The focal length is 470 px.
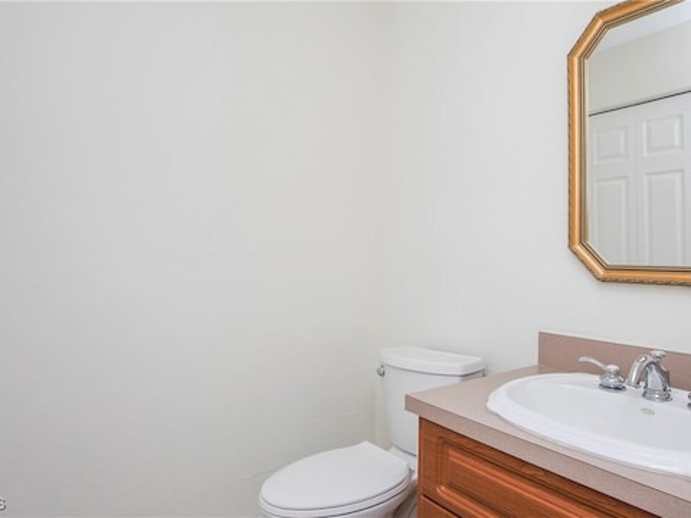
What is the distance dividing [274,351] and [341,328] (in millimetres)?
329

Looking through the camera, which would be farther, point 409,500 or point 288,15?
point 288,15

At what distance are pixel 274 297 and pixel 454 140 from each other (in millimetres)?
955

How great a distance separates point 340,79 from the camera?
2.11 meters

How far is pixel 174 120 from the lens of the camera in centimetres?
174

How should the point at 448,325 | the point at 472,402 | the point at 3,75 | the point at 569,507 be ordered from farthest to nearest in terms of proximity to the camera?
the point at 448,325
the point at 3,75
the point at 472,402
the point at 569,507

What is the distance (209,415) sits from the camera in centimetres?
181

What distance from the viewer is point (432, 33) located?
76.9 inches

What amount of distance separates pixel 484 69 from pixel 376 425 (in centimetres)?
161

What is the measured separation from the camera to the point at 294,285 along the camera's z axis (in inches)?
78.3

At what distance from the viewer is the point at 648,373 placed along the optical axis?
1079 millimetres

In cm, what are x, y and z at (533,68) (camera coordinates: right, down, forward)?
(63, -64, 154)

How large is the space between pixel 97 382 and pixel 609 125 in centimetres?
180

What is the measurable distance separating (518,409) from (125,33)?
1686 mm

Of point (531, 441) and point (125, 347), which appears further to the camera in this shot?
point (125, 347)

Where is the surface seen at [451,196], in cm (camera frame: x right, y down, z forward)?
(42, -25, 186)

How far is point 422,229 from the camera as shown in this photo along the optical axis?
200cm

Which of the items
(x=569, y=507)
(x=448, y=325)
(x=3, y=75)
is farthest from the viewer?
(x=448, y=325)

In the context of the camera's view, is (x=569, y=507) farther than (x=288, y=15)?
No

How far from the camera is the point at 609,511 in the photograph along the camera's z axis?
0.78 meters

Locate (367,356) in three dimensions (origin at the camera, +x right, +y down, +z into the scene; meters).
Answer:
(0.11, 0.45, 2.19)

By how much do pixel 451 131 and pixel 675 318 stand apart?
1051mm

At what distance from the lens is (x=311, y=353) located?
203 centimetres
